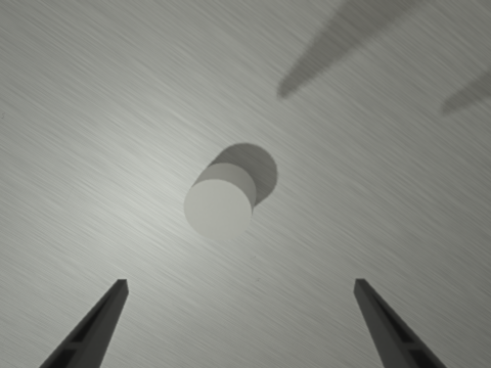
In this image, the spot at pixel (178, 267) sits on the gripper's left.
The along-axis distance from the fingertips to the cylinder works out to 6.8 cm.
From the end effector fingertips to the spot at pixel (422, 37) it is 13.8 cm.
